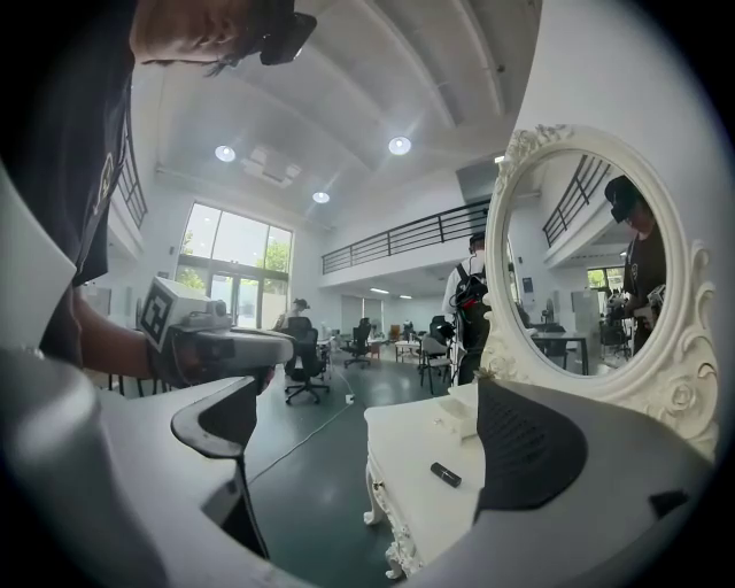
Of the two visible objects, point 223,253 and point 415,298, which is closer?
point 223,253

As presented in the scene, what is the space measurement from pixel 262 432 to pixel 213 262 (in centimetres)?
447.7

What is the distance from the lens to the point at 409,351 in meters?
4.128

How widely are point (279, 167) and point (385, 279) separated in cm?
410.1

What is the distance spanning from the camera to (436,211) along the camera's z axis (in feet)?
12.329

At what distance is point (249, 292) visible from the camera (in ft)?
14.513

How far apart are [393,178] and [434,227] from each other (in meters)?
1.820

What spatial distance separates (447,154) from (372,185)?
6.946 ft

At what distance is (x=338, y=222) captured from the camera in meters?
5.836

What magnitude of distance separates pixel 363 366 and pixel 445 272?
2.989 m

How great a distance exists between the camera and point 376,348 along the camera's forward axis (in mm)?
4833

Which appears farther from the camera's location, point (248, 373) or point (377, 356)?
point (377, 356)

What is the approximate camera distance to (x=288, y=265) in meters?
5.334

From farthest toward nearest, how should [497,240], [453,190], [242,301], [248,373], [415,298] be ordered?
[415,298] > [242,301] > [453,190] > [497,240] > [248,373]

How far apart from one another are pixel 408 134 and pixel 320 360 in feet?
15.467

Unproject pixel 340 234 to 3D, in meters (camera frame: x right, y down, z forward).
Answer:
(-0.865, -2.033, 5.716)

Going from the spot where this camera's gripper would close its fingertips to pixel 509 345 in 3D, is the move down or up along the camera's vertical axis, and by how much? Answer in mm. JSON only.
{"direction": "down", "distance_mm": 104}

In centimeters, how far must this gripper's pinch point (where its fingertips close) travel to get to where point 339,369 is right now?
383.6

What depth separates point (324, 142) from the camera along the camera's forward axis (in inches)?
120.89

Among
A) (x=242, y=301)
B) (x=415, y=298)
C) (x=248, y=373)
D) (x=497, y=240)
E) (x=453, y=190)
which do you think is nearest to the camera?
(x=248, y=373)

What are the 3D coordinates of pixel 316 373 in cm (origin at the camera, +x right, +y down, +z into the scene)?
(-65.6, 106.2, 213.6)

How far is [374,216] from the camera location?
4.861 metres

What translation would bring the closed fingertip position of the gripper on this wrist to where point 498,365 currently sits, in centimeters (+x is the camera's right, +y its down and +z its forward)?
(43.1, 17.5, 34.0)

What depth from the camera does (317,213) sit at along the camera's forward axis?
17.614ft

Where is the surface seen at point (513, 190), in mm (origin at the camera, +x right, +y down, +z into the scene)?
(462, -325, 391)

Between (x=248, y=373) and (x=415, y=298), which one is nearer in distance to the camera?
(x=248, y=373)

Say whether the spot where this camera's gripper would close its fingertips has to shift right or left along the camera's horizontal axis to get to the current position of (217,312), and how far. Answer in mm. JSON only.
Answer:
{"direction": "left", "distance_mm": 190}
